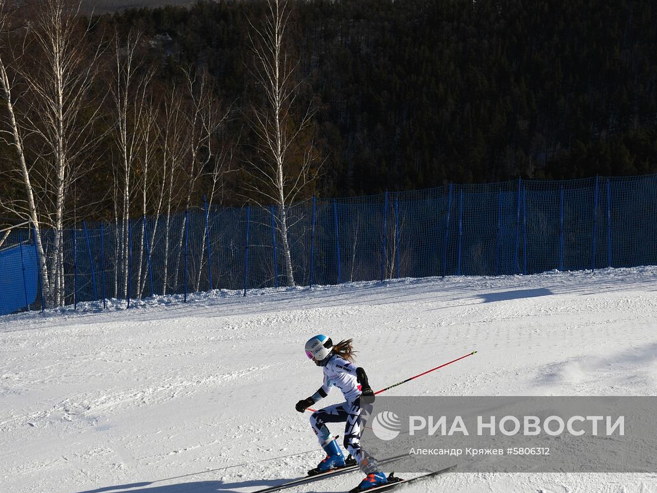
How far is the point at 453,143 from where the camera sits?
62.2 m

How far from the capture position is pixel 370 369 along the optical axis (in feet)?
37.1

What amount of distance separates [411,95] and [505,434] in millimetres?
62889

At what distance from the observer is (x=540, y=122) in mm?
62462

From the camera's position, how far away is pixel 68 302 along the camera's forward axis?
92.3ft

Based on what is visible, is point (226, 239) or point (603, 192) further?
point (603, 192)

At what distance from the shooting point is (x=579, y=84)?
63.6 metres

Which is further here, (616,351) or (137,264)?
(137,264)

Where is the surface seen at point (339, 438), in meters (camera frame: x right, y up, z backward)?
(0.15, -2.46, -8.94)

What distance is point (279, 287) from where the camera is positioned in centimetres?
2088

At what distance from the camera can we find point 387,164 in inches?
2465

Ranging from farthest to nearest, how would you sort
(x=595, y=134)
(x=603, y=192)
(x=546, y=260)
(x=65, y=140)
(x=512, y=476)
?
(x=595, y=134) > (x=603, y=192) > (x=546, y=260) > (x=65, y=140) > (x=512, y=476)

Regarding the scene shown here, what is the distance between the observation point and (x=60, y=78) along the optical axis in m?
21.2

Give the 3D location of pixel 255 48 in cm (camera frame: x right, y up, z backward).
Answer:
(-242, 659, -2309)

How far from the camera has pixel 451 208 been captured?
2079cm

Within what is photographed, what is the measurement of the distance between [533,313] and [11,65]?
1688 cm

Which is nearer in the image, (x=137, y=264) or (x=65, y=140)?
(x=65, y=140)

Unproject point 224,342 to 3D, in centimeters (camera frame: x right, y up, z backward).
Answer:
(-211, -196, -1428)

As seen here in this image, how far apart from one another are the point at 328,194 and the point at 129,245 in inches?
1211

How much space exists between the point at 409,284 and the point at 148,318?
6.90 meters

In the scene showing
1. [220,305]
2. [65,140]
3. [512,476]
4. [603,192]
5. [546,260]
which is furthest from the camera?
[603,192]

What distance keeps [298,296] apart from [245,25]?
5968cm

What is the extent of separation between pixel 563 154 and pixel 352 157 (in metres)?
19.2
